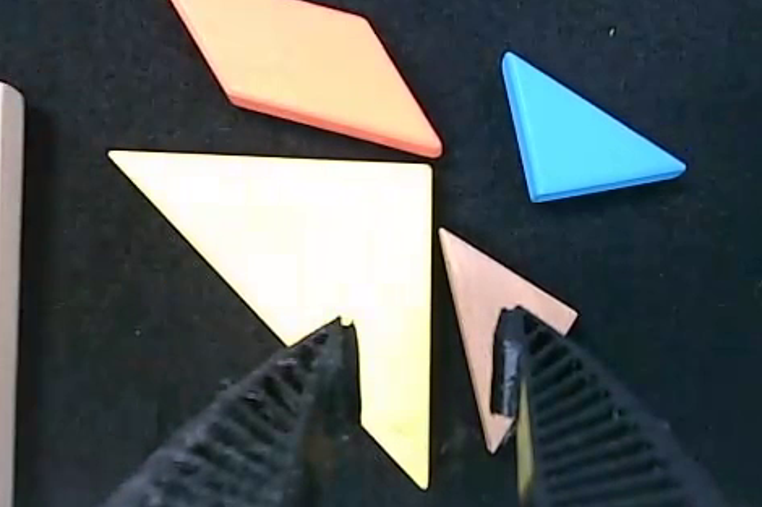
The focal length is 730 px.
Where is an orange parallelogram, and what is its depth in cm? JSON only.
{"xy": [299, 59], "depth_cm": 16.5}
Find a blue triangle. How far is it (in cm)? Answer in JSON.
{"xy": [573, 133], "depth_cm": 16.3}
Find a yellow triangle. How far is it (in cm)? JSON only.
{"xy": [315, 238], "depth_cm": 15.9}
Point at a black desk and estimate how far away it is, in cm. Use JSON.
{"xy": [751, 28], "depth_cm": 17.9}
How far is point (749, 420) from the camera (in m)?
0.17
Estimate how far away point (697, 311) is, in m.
0.17
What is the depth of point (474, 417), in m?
0.16
